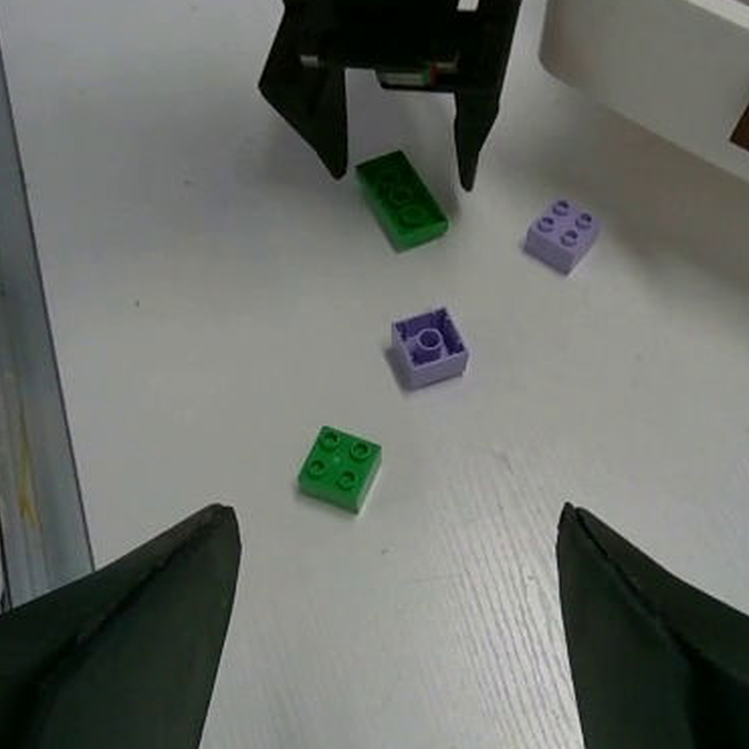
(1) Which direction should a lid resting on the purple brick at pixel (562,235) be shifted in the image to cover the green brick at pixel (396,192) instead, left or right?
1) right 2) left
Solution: 2
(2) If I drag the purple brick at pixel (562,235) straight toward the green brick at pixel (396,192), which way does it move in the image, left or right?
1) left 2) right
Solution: 1
